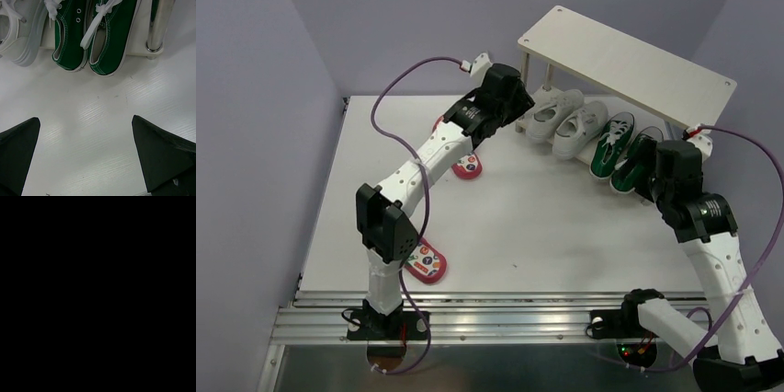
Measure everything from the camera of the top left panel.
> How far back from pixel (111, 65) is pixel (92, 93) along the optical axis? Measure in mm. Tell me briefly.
116 mm farther.
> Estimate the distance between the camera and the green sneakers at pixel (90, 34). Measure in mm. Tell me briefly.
About 266 mm.
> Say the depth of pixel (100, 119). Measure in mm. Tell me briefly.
Close to 392 mm.
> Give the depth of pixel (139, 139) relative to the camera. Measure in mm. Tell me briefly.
About 127 mm from the camera.
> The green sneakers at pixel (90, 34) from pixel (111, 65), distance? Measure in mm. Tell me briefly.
About 62 mm.
